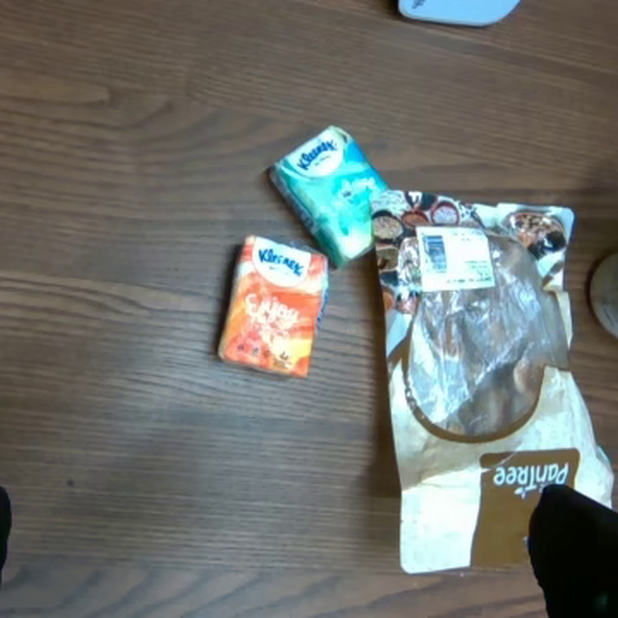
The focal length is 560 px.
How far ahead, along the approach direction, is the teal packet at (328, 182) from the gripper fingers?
0.267 m

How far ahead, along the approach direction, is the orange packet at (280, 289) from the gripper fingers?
0.222 m

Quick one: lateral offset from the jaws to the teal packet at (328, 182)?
0.038 m right

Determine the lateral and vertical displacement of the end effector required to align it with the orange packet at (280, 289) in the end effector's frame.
0.009 m right and 0.057 m down

